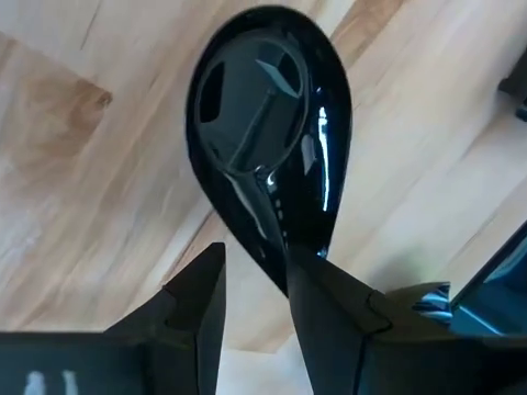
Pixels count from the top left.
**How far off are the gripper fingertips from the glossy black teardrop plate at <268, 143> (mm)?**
Close to 37 mm.

